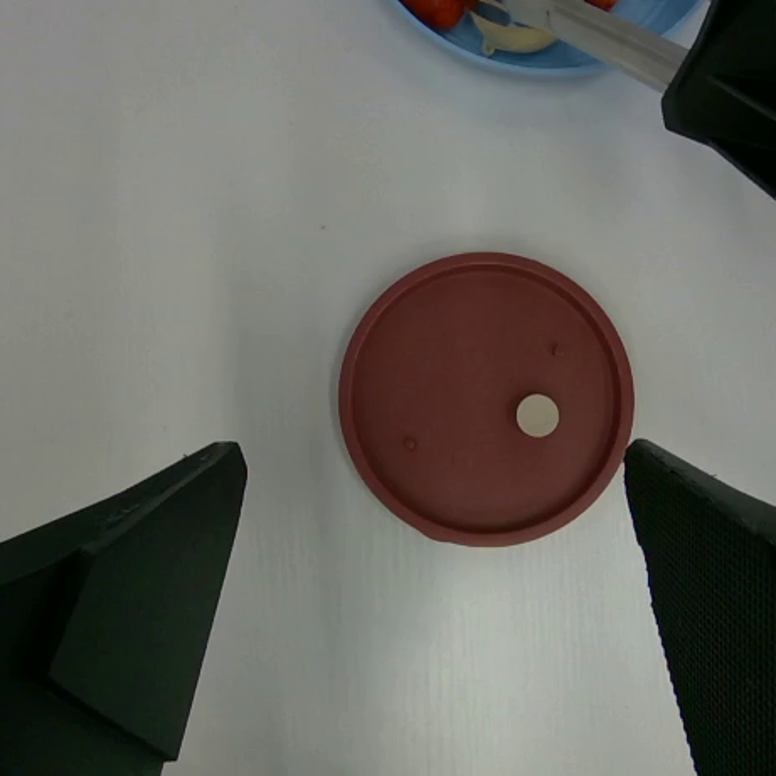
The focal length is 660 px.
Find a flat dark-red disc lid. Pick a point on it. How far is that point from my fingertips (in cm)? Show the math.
Where the fingertips would meet: pixel (428, 457), depth ≈ 14.9 cm
Flat dark-red disc lid: pixel (458, 356), depth ≈ 33.3 cm
Ahead = object depth - fingertip depth = 33.3 - 14.9 = 18.4 cm
Right of the fingertips ≈ 1.6 cm
Down from the fingertips ≈ -2.8 cm
Distance = √(ahead² + right² + down²) = √(18.4² + 1.6² + (-2.8)²) = 18.7 cm
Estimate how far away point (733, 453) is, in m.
0.334
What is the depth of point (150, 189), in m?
0.342
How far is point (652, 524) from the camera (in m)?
0.131
